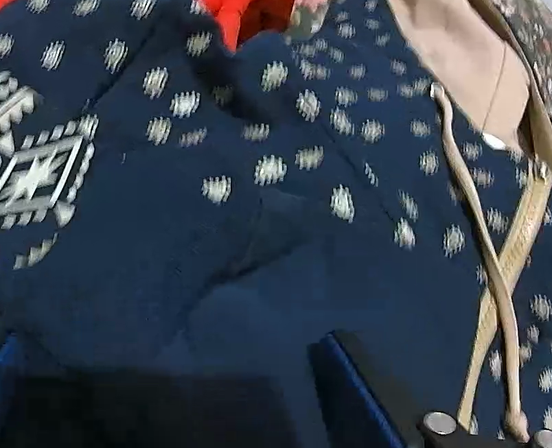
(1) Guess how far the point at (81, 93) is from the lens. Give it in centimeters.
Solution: 15.0 centimeters
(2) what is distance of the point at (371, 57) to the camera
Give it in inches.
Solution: 9.4 inches
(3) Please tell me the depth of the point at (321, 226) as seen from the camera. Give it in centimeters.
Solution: 15.4 centimeters
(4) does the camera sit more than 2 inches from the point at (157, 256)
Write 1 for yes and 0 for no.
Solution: 1
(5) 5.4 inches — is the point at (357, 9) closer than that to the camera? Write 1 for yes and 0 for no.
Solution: 0
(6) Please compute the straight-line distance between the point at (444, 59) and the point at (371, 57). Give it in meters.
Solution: 0.057 meters
